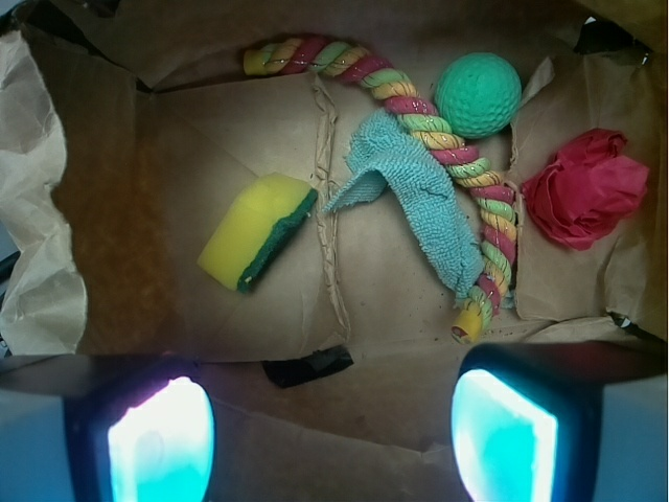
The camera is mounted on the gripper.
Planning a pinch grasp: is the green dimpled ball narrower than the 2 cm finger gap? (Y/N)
N
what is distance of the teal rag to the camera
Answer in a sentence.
Relative to the camera, the teal rag sits at a depth of 17.0 cm.
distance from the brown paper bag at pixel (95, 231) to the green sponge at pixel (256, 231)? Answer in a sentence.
The 3D distance between the brown paper bag and the green sponge comes to 7.3 cm.
